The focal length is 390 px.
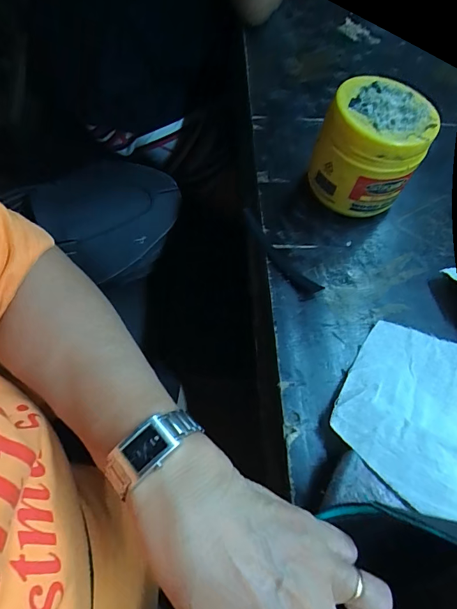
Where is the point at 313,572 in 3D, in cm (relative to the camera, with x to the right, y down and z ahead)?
(4.2, 13.3, 19.4)

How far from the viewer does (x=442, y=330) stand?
1.150 ft

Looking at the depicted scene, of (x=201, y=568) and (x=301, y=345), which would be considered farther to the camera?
(x=301, y=345)

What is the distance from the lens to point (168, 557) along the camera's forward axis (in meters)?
0.186

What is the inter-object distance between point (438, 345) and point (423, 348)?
1.5cm

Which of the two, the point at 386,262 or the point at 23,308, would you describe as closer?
the point at 23,308

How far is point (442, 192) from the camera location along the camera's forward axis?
411 mm

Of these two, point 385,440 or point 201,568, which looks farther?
point 385,440

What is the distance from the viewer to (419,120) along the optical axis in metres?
0.320

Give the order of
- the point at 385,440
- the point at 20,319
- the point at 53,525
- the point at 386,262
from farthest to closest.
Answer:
the point at 386,262, the point at 385,440, the point at 20,319, the point at 53,525

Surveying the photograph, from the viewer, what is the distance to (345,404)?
0.975 ft

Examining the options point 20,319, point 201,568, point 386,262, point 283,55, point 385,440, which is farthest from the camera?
point 283,55

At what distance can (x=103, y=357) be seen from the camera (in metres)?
0.236

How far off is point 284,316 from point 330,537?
0.562ft

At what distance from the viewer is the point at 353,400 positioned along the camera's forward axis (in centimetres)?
29.9

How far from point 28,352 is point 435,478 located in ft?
0.931

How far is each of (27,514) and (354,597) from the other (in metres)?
0.176

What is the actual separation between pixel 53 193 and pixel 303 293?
1.184 feet

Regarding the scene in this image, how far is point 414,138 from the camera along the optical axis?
1.024 ft

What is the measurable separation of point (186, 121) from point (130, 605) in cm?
58.9

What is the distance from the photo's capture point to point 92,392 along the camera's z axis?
224 mm

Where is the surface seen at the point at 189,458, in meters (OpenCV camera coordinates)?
(-0.020, 0.080, 0.204)

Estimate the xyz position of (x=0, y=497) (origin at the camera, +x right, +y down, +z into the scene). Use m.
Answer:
(-0.102, 0.087, 0.176)
